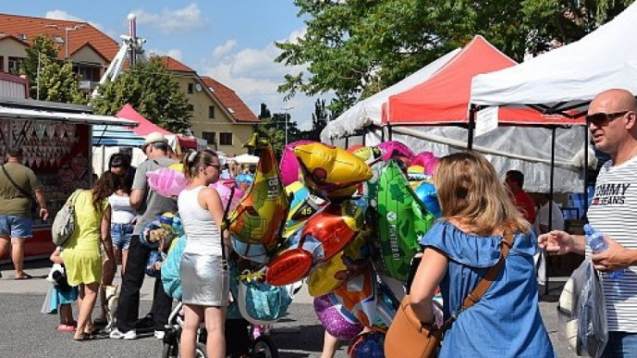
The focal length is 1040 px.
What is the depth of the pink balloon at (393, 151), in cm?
701.4
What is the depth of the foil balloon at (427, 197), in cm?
663.3
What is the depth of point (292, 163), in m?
7.043
